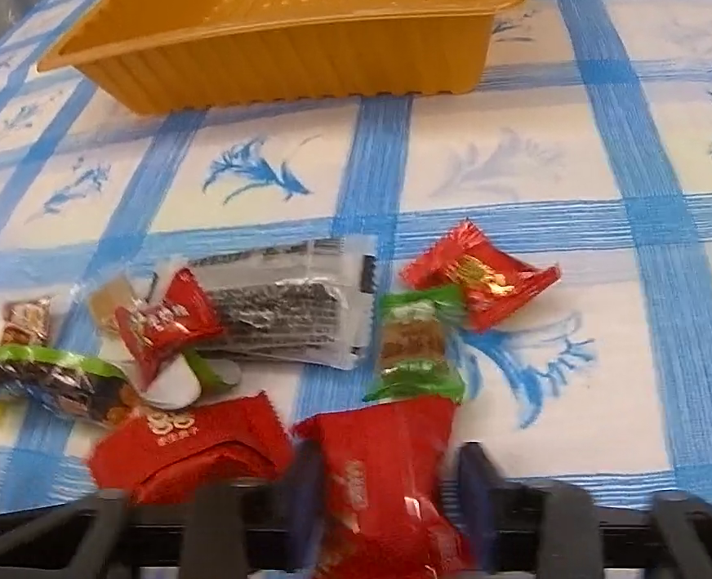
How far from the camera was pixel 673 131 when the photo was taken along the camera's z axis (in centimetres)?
24.4

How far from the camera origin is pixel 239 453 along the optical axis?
16.8 centimetres

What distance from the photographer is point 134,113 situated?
0.358 m

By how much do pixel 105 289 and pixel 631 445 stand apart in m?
0.208

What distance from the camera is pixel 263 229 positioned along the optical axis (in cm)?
26.0

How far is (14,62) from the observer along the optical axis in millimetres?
508

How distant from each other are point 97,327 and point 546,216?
19.1cm

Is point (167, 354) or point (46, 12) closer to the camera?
point (167, 354)

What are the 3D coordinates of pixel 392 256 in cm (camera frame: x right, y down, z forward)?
(1.4, -1.3, 23.3)

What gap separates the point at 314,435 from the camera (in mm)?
140

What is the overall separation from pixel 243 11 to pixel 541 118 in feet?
0.857

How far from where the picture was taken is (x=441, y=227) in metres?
0.236

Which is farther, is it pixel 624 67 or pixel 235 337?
pixel 624 67

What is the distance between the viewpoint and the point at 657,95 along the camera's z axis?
262 mm

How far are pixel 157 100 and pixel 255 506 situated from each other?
30.6 centimetres

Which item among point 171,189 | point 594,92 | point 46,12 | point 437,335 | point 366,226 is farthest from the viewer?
point 46,12

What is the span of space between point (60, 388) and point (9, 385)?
2.4 centimetres

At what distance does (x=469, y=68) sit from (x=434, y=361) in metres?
0.161

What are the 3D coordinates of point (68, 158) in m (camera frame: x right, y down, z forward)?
(-0.182, -0.084, 0.351)

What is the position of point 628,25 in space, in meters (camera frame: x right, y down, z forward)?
(0.157, -0.156, 0.308)

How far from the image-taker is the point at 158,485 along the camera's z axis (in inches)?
6.38

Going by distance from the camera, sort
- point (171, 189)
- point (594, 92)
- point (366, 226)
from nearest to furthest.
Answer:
point (366, 226)
point (594, 92)
point (171, 189)

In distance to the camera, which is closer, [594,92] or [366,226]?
[366,226]
